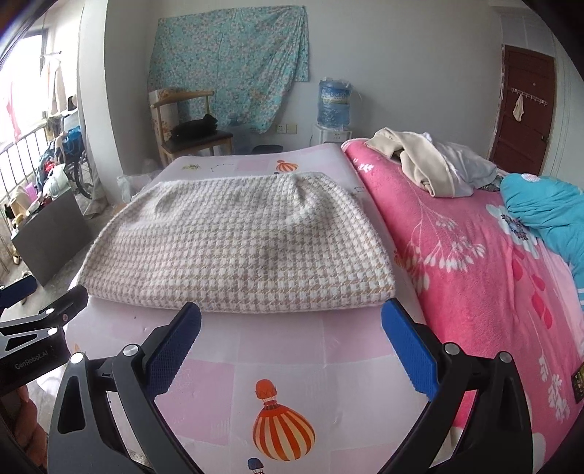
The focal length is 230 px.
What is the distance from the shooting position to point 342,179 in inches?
19.76

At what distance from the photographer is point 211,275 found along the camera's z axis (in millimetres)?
250

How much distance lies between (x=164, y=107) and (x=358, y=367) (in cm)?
184.8

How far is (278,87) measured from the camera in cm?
148.5

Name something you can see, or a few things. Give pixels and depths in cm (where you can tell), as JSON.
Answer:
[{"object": "pink floral blanket", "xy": [475, 255], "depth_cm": 28.2}, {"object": "teal quilt", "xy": [548, 208]}]

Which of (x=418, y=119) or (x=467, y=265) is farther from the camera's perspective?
(x=418, y=119)

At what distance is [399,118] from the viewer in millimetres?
1642

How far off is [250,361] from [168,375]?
0.170 metres

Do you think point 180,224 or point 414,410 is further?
point 180,224

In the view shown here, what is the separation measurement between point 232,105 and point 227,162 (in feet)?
4.187

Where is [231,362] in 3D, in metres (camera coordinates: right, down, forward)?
(-0.064, 0.135, 0.217)

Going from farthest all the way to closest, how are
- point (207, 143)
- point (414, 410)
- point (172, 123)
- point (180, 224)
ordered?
point (172, 123), point (207, 143), point (180, 224), point (414, 410)

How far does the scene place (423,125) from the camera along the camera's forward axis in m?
1.663

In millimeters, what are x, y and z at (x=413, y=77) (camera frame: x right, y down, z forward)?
(1111, -1466, 1377)

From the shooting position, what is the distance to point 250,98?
1533mm

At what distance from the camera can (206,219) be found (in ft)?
0.999

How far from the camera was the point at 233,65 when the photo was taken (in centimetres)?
133.1

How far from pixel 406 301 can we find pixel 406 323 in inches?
8.15
